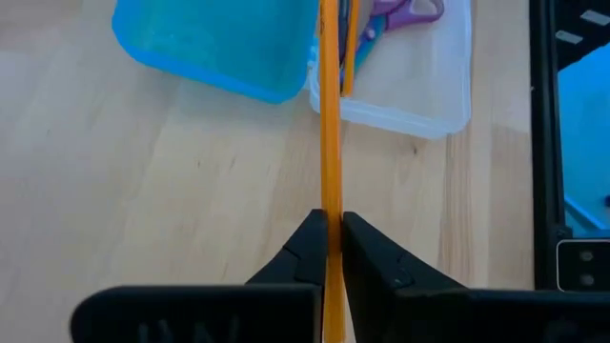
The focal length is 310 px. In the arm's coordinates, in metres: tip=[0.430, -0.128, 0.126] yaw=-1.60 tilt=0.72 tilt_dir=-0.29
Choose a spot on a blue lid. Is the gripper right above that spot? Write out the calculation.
Blue lid: at (233, 44)
Going straight down, the gripper lands at: (284, 257)
Error right in the picture ≈ -0.050 m
Error up in the picture ≈ 0.176 m
Picture right, in the arm's axes = (cos(yaw), sin(yaw)) = (cos(-1.60), sin(-1.60)) = (-0.029, -1.000)
Picture up, in the arm's axes = (-sin(yaw), cos(yaw)) = (1.000, -0.029)
Move = error right × picture right + error up × picture up = -0.050 × (-0.029, -1.000) + 0.176 × (1.000, -0.029) = (0.177, 0.045) m
Target = tip + move = (0.430, -0.128) + (0.177, 0.045) = (0.607, -0.083) m
Distance to move = √(0.177² + 0.045²) = 0.183 m
Lined up (within 0.02 m)? 0.183 ≥ 0.02, so no
